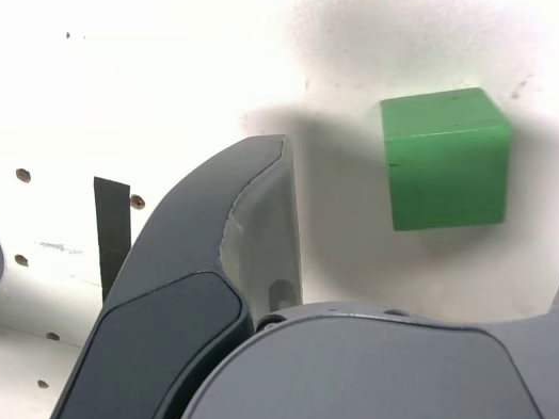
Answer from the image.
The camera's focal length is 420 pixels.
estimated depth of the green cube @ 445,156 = 6 inches
